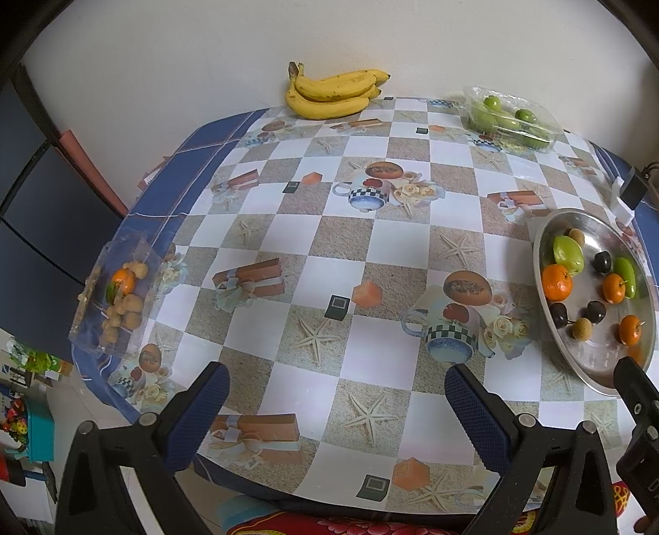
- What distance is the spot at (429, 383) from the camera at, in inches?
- Estimated at 8 in.
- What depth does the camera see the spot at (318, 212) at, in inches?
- It's about 13 in away.
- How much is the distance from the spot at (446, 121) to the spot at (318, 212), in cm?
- About 32 cm.
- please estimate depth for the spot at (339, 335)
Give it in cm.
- Its depth is about 24 cm.
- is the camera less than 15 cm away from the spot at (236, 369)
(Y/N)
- N
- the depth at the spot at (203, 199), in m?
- 0.41 m from the camera.
